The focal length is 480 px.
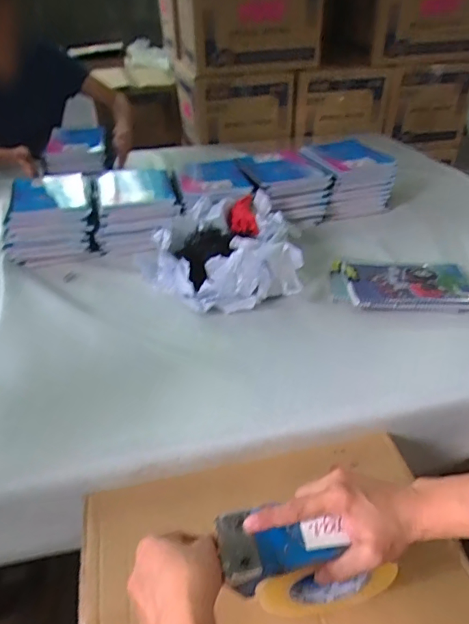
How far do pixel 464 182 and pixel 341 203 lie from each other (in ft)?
1.42

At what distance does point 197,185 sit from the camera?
105.7 cm

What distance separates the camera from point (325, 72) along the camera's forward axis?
1.67 metres

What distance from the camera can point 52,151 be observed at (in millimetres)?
1333

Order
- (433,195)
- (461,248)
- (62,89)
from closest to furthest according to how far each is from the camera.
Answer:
(461,248), (433,195), (62,89)

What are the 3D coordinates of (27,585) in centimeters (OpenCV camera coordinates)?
(-54.9, 72.5, 126.3)

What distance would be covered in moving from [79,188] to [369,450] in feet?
2.80

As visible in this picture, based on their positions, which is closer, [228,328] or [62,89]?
[228,328]

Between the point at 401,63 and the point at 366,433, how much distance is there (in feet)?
5.22

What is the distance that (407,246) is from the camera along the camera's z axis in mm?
1135

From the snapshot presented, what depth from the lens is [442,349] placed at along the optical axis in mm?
831

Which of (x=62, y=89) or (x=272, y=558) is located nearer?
(x=272, y=558)

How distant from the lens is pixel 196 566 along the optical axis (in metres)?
0.34

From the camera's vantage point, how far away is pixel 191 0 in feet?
4.97

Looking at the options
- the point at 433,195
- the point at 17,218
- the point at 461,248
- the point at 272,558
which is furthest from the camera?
the point at 433,195

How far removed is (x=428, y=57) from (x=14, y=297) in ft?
5.59

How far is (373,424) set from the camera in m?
0.68

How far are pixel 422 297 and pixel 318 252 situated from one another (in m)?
0.33

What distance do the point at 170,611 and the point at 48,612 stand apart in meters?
1.22

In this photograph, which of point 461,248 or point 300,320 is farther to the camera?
point 461,248

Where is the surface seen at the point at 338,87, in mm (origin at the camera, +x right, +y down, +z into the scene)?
(380, -821, 1740)

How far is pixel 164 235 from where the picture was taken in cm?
90.8

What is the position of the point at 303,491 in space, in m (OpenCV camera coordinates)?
(0.066, 0.172, 0.458)
